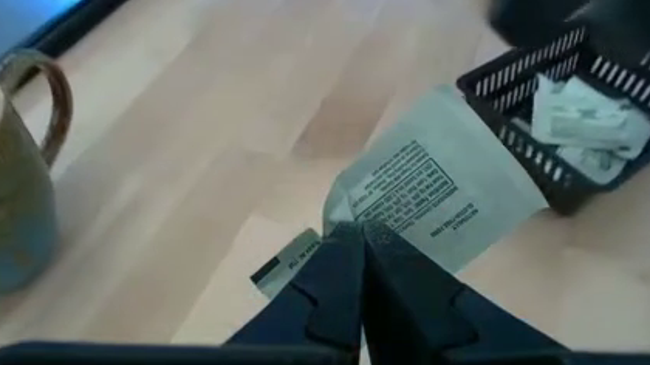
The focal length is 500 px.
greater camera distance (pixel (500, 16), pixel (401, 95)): pixel (401, 95)
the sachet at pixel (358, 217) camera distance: 111 millimetres
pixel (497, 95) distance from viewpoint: 360 millimetres
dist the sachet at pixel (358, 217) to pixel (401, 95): 306 millimetres
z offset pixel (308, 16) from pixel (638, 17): 394 millimetres
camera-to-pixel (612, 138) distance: 336 millimetres
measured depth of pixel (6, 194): 235 millimetres
